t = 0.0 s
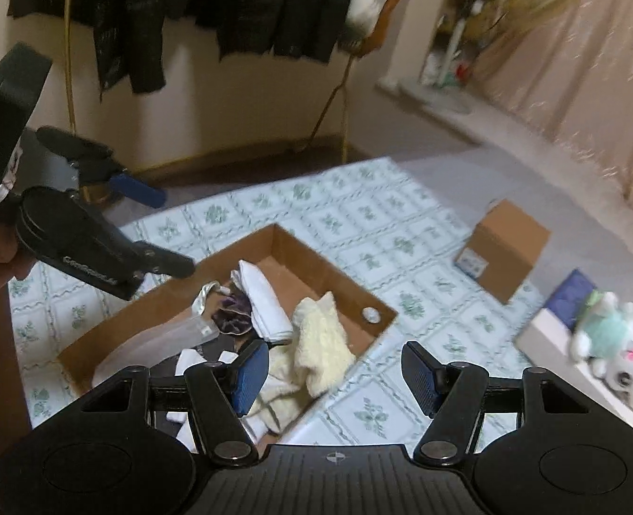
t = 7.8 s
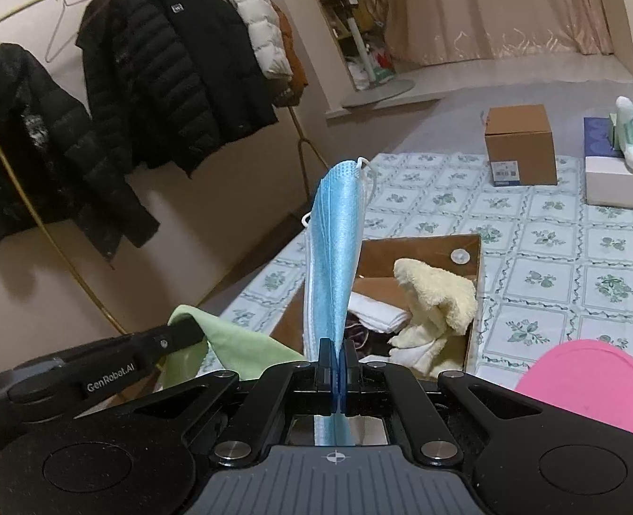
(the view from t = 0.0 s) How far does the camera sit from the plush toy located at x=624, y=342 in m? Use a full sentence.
The z-distance from the camera to the plush toy located at x=624, y=342 is 0.350 metres.
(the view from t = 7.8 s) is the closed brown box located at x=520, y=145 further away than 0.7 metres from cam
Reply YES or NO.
NO
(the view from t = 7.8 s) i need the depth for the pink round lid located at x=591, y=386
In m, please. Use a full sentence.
The pink round lid located at x=591, y=386 is at a depth of 0.141 metres.
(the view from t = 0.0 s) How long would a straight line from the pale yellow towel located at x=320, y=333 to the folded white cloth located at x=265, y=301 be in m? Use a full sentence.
As the crow flies, the pale yellow towel located at x=320, y=333 to the folded white cloth located at x=265, y=301 is 0.121 metres.
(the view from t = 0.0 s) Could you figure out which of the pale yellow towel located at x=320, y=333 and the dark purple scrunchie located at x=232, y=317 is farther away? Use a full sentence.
Checking the pale yellow towel located at x=320, y=333 against the dark purple scrunchie located at x=232, y=317, the farther from the camera turns out to be the dark purple scrunchie.
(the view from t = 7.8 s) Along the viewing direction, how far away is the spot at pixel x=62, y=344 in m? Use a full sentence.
Along the camera's viewing axis, the spot at pixel x=62, y=344 is 1.094 metres out.
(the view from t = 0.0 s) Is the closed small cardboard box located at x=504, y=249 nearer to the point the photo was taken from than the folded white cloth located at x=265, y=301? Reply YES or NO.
NO
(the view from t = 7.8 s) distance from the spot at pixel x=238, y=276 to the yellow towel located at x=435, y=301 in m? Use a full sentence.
The actual distance between the spot at pixel x=238, y=276 and the yellow towel located at x=435, y=301 is close to 1.456 metres.
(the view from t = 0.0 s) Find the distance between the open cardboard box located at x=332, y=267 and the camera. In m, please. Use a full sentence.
In camera coordinates, the open cardboard box located at x=332, y=267 has a depth of 0.448 metres.
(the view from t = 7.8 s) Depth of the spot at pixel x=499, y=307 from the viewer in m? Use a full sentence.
Seen from the camera, the spot at pixel x=499, y=307 lies at a depth of 0.366 metres.
